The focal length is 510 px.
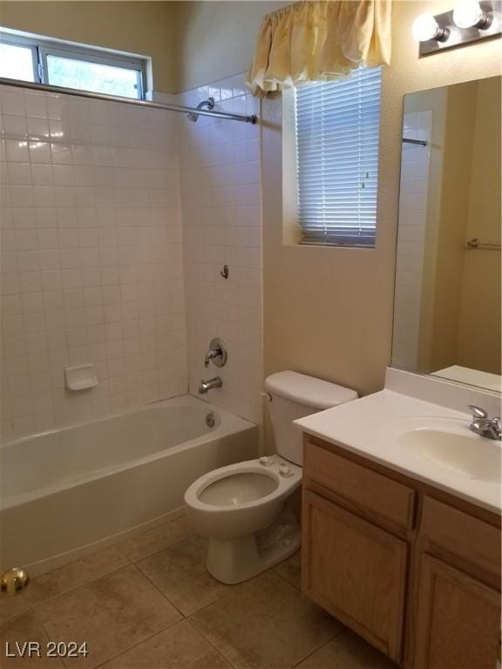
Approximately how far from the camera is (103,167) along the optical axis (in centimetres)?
271

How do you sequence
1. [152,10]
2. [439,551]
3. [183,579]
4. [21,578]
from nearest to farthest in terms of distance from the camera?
1. [21,578]
2. [439,551]
3. [183,579]
4. [152,10]

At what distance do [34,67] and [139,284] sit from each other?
47.2 inches

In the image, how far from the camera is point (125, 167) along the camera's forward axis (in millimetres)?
2785

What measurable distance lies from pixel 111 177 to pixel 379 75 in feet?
4.83

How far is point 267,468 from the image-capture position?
89.7 inches

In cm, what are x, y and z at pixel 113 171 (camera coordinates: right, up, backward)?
(-74, 88, -275)

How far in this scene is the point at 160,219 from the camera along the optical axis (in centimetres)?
297

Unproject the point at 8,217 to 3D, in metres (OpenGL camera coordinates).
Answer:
(-1.16, 0.56, -2.46)

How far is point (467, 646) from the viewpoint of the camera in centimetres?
137

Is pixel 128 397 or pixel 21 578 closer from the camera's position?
pixel 21 578

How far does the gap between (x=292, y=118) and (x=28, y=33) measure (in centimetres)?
131

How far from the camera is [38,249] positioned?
101 inches

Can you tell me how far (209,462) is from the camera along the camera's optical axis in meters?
2.63

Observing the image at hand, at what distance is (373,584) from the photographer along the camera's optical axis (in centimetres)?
161

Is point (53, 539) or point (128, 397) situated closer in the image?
point (53, 539)

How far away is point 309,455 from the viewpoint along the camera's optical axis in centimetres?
174

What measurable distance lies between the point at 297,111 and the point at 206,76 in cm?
66

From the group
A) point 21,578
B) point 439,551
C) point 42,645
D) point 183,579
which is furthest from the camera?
point 183,579

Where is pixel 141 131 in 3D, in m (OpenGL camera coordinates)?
(-0.60, 1.11, -2.81)

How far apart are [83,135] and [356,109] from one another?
4.55ft

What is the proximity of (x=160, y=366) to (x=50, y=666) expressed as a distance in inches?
65.8

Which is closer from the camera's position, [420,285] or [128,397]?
[420,285]
